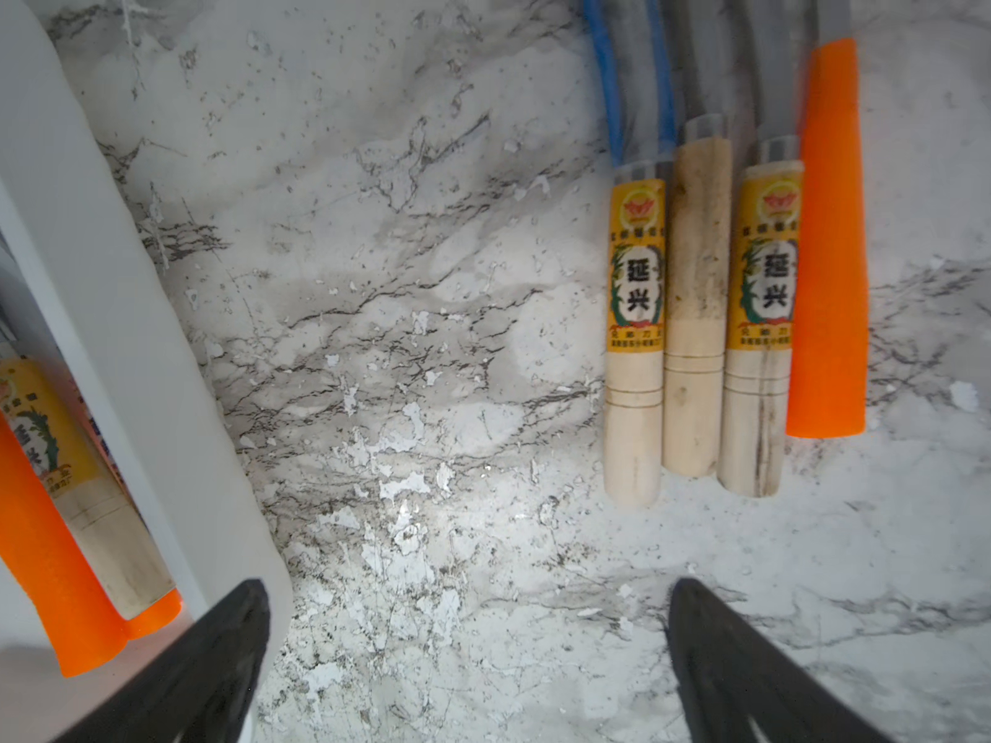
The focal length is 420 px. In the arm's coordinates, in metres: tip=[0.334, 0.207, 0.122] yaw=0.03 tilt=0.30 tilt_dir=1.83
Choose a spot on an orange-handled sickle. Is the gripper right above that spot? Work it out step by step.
Orange-handled sickle: pixel (828, 388)
Going straight down, the gripper lands at: (476, 434)
Gap right in the picture ≈ 0.145 m
Gap up in the picture ≈ 0.030 m
Picture right, in the arm's axes = (cos(yaw), sin(yaw)) = (cos(0.03), sin(0.03)) = (1.000, 0.030)
Picture up, in the arm's axes = (-sin(yaw), cos(yaw)) = (-0.030, 1.000)
Move = gap right · picture right + gap up · picture up = 0.145 · (1.000, 0.030) + 0.030 · (-0.030, 1.000) = (0.144, 0.034) m
New position = tip + move = (0.334, 0.207) + (0.144, 0.034) = (0.478, 0.241) m
Distance to move = √(0.144² + 0.034²) = 0.148 m
Lined up (within 0.02 m)? 0.148 ≥ 0.02, so no
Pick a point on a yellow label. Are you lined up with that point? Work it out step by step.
Yellow label: pixel (638, 199)
Going straight down, the gripper lands at: (476, 434)
Gap right in the picture ≈ 0.063 m
Gap up in the picture ≈ 0.099 m
Picture right, in the arm's axes = (cos(yaw), sin(yaw)) = (cos(0.03), sin(0.03)) = (1.000, 0.030)
Picture up, in the arm's axes = (-sin(yaw), cos(yaw)) = (-0.030, 1.000)
Move = gap right · picture right + gap up · picture up = 0.063 · (1.000, 0.030) + 0.099 · (-0.030, 1.000) = (0.060, 0.101) m
New position = tip + move = (0.334, 0.207) + (0.060, 0.101) = (0.394, 0.308) m
Distance to move = √(0.060² + 0.101²) = 0.117 m
Lined up (within 0.02 m)? 0.117 ≥ 0.02, so no
